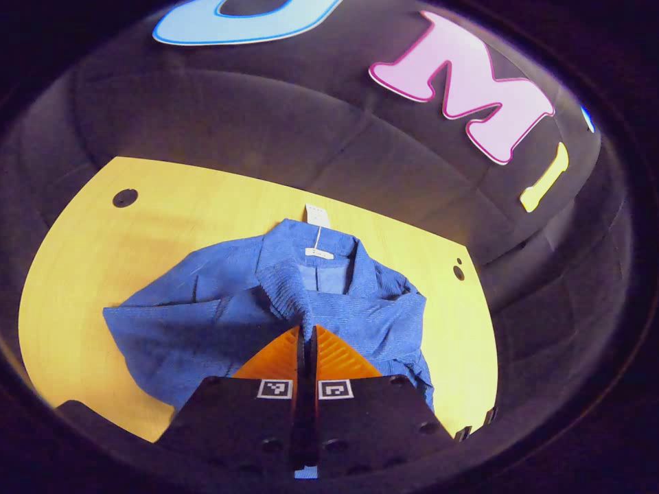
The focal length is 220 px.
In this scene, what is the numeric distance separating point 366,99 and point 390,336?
0.43 metres

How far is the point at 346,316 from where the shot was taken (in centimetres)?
31.7

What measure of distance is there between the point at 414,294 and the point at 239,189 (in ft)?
1.41

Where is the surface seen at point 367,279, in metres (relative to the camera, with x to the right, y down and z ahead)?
(0.070, 0.067, 0.391)

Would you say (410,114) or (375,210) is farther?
(375,210)

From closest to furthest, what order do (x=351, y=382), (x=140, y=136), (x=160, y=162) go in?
(x=351, y=382)
(x=140, y=136)
(x=160, y=162)

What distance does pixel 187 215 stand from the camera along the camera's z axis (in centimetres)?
33.6

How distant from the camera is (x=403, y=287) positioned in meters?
0.42

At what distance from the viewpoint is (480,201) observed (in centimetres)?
46.2

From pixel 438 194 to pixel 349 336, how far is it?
0.40 meters

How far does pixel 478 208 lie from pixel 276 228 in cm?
51.8

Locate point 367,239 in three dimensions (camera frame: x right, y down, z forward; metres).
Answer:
(0.084, -0.020, 0.477)

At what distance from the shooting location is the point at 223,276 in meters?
0.28

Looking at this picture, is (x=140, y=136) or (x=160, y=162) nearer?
(x=140, y=136)

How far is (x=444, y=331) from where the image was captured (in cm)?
40.3

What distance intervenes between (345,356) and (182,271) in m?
0.27

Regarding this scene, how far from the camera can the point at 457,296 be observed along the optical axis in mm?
494

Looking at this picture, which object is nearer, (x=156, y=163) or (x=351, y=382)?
(x=351, y=382)

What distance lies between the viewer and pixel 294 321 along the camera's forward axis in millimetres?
160

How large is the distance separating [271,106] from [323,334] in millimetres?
370

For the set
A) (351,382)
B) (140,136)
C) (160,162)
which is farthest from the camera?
(160,162)

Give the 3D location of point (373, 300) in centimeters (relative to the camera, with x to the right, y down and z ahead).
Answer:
(7.8, 10.3, 36.2)

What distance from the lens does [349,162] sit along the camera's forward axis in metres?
0.40
